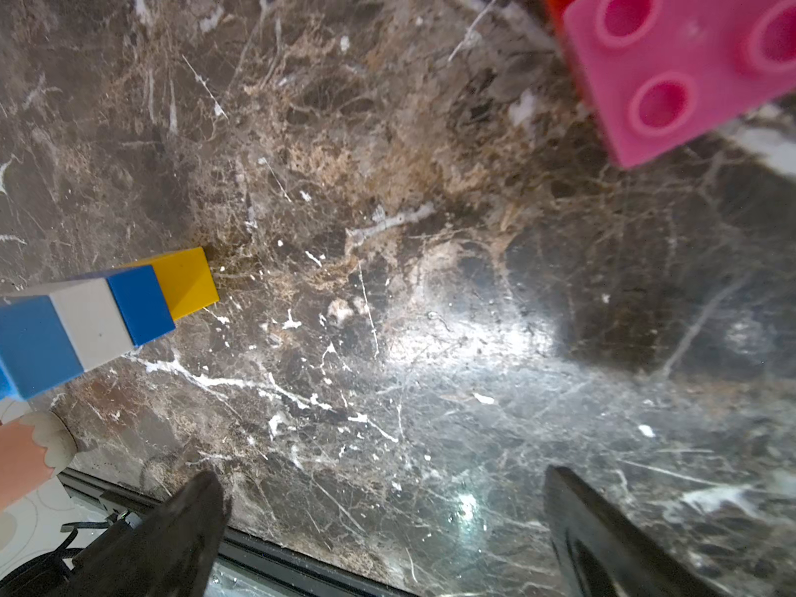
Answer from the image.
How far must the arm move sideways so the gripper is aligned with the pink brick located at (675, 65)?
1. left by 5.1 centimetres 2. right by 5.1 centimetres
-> 2.
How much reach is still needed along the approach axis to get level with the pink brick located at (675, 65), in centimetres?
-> 0.7 centimetres
